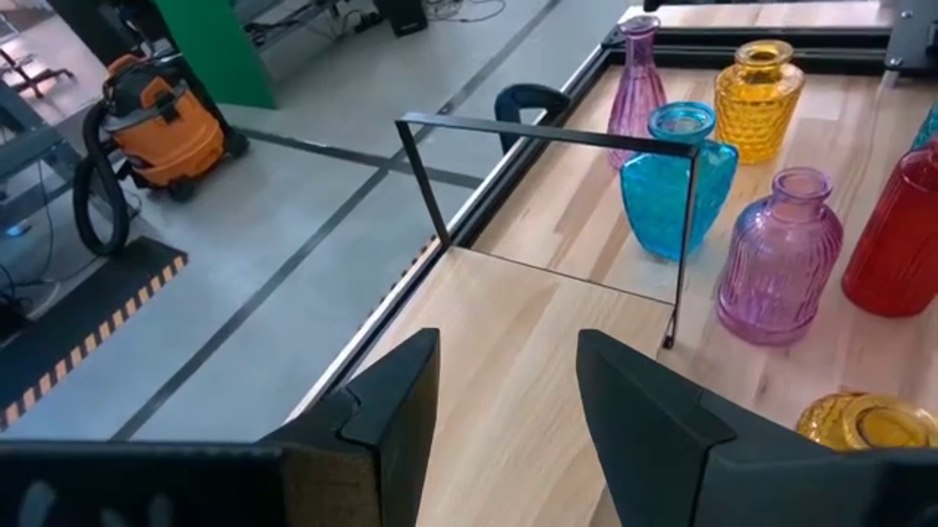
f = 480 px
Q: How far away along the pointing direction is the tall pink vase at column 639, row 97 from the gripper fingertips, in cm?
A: 37.8 cm
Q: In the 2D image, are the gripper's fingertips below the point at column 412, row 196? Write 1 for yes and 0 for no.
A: 1
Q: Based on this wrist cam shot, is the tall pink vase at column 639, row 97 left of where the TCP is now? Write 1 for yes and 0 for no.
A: 0
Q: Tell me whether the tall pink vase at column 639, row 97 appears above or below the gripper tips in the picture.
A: above
